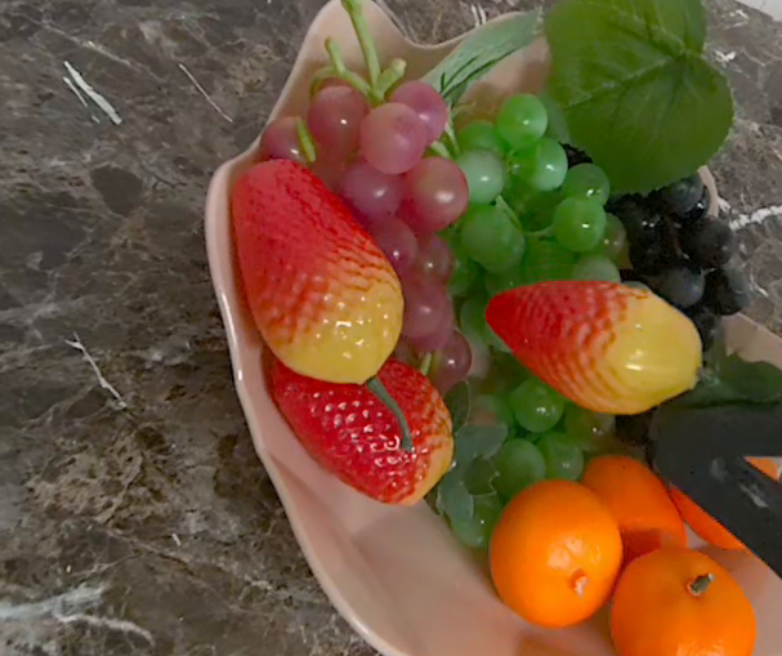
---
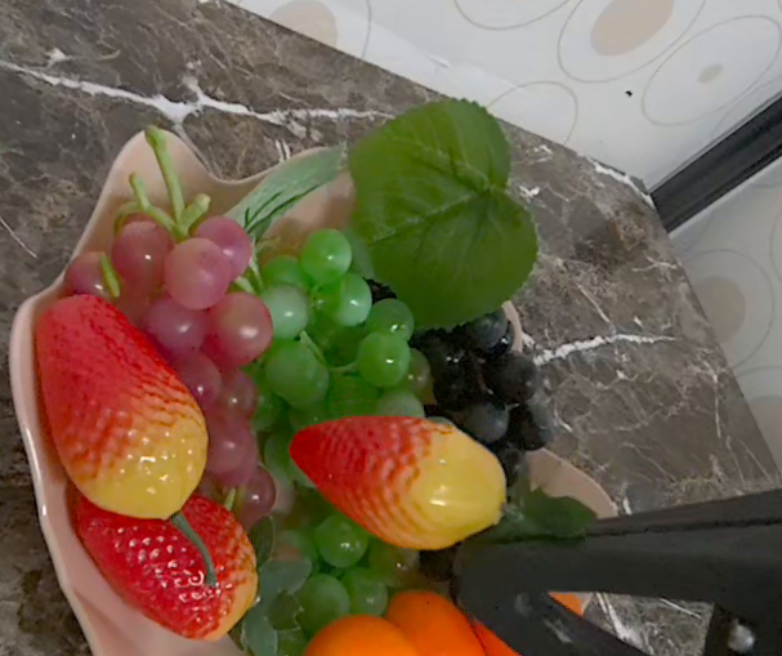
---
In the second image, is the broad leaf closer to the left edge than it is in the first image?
yes

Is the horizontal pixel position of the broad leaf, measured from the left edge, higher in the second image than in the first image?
no

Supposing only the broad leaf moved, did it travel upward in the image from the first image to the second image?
no

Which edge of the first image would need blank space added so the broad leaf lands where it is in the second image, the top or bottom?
top

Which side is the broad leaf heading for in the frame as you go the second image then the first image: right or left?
right

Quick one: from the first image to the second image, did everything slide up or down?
down

